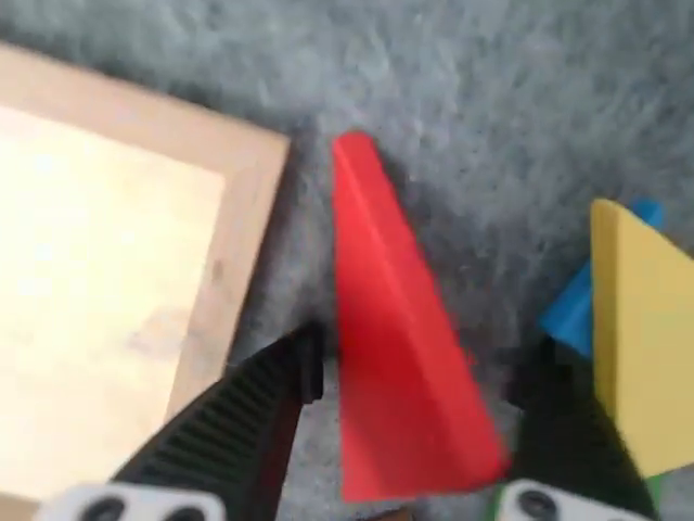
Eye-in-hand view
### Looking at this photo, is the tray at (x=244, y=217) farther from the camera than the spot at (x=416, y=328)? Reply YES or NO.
YES

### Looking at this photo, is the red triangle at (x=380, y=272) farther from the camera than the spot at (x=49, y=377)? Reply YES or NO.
NO

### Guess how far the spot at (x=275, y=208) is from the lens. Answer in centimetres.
10.6 centimetres

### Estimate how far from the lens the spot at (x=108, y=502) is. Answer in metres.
0.071 metres

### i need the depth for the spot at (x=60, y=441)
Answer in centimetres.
12.3 centimetres

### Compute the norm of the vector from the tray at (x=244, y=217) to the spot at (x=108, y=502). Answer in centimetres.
5.3 centimetres

